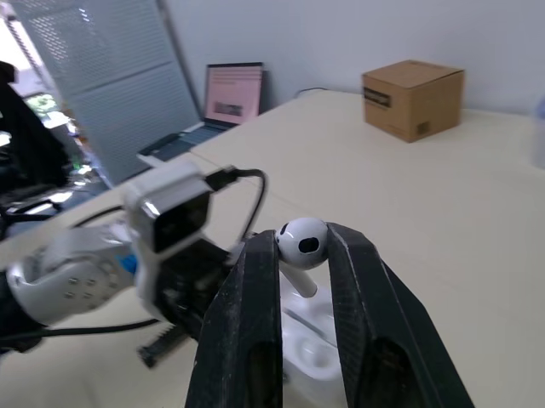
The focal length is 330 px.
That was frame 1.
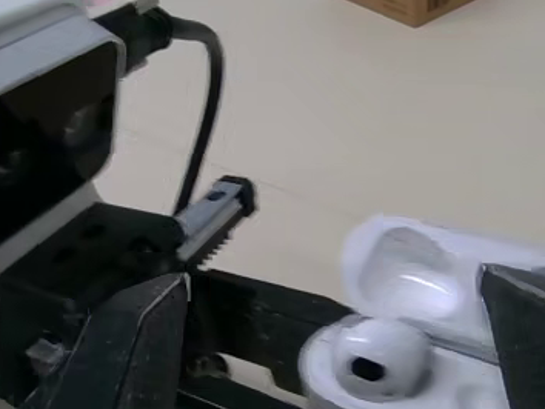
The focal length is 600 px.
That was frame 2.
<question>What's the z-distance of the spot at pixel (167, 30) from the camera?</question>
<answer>6.2 inches</answer>
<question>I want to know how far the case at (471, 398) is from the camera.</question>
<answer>3.7 inches</answer>
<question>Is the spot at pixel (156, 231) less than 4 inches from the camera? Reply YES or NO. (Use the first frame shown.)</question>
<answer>NO</answer>
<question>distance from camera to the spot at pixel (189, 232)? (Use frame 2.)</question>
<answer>6.2 inches</answer>
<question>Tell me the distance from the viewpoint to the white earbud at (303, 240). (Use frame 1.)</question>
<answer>3.8 inches</answer>
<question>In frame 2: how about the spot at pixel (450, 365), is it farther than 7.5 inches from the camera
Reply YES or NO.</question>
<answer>NO</answer>
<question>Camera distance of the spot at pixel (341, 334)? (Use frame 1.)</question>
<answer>2.9 inches</answer>
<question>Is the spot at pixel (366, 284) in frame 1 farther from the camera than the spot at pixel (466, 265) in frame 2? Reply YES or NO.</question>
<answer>NO</answer>
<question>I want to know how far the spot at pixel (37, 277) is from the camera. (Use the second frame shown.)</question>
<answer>5.7 inches</answer>
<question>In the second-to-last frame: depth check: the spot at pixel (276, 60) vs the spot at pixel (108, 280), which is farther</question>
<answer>the spot at pixel (276, 60)</answer>
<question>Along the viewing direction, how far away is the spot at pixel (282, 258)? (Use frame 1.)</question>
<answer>3.7 inches</answer>
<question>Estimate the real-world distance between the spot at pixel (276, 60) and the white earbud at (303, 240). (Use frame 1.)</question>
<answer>36.8 inches</answer>
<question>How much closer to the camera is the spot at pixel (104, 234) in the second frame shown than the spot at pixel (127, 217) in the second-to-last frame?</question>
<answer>1.8 inches</answer>
